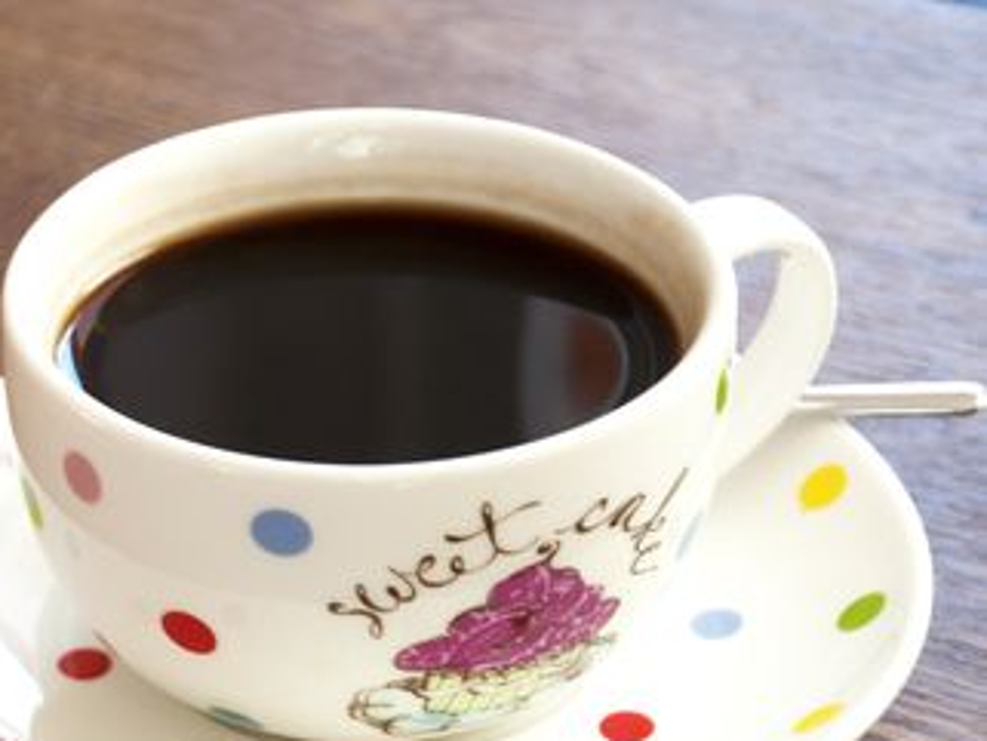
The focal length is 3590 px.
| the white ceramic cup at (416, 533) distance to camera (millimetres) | 464 |
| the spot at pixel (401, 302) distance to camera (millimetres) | 520 |
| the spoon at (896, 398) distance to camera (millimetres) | 533 |
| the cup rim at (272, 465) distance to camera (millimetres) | 464 |
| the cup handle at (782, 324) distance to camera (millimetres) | 525 |
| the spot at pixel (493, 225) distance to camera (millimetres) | 527 |
